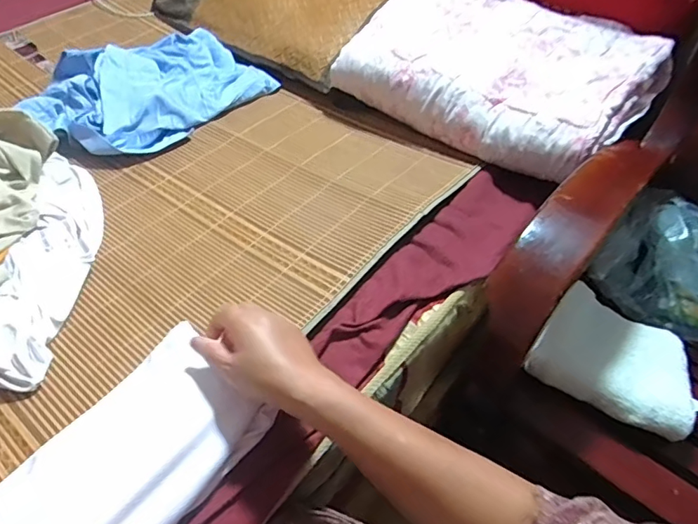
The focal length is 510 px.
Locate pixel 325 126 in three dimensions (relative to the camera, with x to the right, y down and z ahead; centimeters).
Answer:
(-4.3, -23.4, 88.9)

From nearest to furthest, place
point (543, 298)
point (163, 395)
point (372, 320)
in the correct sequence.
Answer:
point (163, 395), point (543, 298), point (372, 320)

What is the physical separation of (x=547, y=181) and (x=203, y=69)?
666mm

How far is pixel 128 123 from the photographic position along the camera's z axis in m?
0.832

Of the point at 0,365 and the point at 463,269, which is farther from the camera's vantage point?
the point at 463,269

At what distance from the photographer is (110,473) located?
1.431 feet

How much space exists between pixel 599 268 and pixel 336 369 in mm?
472

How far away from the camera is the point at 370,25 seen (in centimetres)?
87.5

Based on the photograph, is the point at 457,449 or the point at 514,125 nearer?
the point at 457,449

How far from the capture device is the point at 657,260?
756 mm

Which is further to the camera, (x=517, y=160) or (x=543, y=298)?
(x=517, y=160)

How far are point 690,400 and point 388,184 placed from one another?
464 millimetres

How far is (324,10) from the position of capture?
99.5cm

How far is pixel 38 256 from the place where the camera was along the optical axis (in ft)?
2.045

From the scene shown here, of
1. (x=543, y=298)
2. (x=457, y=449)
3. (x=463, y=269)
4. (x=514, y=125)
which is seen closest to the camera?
(x=457, y=449)

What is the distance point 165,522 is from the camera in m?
0.416

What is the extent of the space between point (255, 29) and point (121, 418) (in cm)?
81.3

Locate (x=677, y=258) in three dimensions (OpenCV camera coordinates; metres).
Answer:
(0.445, -0.004, 0.735)

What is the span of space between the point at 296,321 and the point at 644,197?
0.594m

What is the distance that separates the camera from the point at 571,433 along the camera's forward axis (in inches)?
25.89

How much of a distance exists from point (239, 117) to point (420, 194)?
15.07 inches

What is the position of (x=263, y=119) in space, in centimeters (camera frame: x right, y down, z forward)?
(-15.3, -25.1, 90.0)

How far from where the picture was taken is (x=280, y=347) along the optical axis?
466mm
